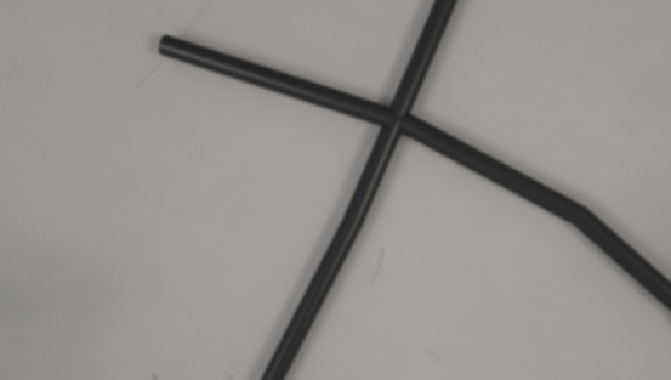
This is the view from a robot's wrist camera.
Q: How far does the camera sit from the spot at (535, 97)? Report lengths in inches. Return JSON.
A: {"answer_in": 5.9}
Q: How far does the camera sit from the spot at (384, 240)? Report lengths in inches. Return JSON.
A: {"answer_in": 6.0}
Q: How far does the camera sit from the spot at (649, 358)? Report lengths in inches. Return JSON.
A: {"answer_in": 5.7}
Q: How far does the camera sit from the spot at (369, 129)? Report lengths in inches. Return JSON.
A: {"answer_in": 6.1}
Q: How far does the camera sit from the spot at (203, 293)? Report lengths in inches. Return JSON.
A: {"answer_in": 6.2}
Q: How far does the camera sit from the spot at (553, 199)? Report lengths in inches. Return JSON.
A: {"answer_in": 5.7}
